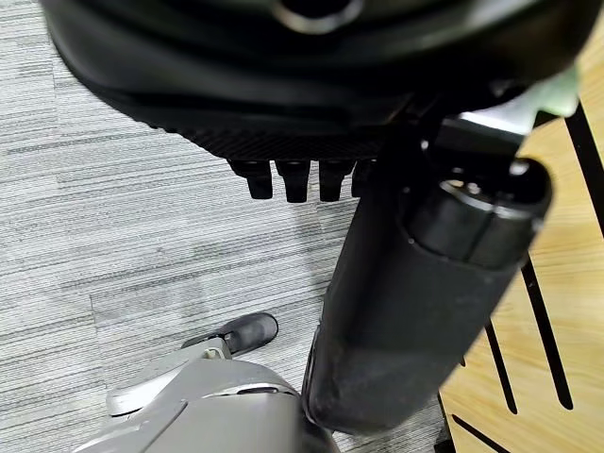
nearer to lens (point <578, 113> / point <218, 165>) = point <578, 113>
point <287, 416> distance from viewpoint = 6 in
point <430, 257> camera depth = 2 in
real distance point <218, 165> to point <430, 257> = 26 in
